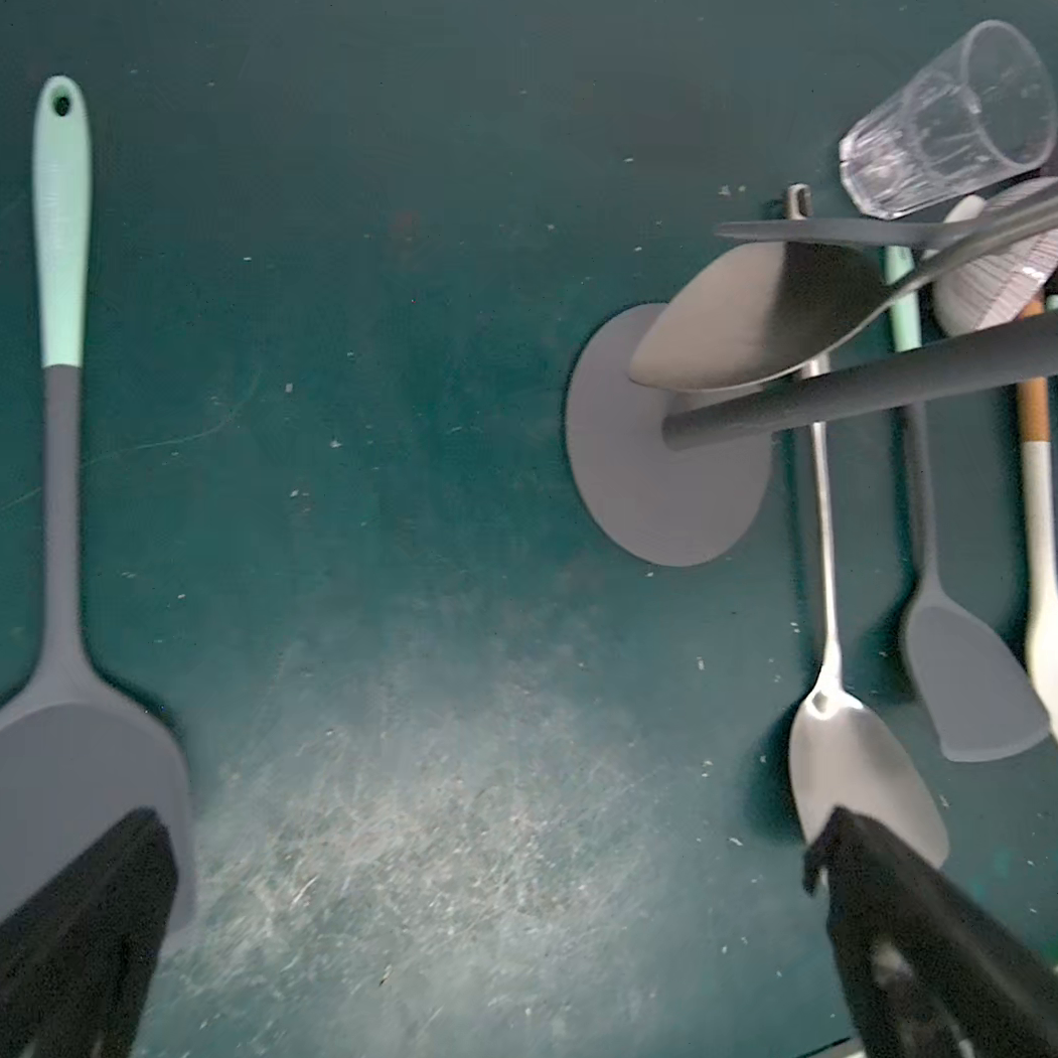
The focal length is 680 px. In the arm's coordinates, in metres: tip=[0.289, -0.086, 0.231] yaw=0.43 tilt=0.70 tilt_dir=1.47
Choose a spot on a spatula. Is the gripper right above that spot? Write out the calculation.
Spatula: pixel (68, 756)
Where the gripper would land: (301, 653)
Offset right in the picture ≈ -0.086 m
Offset up in the picture ≈ -0.031 m
Picture right, in the arm's axes = (cos(yaw), sin(yaw)) = (cos(0.43), sin(0.43)) = (0.909, 0.417)
Picture up, in the arm's axes = (-sin(yaw), cos(yaw)) = (-0.417, 0.909)
Move = offset right × picture right + offset up × picture up = -0.086 × (0.909, 0.417) + (-0.031) × (-0.417, 0.909) = (-0.065, -0.064) m
Goal = tip + move = (0.289, -0.086) + (-0.065, -0.064) = (0.224, -0.150) m
Length of the move = √((-0.065)² + (-0.064)²) = 0.091 m
Lined up (within 0.02 m)? 0.091 ≥ 0.02, so no
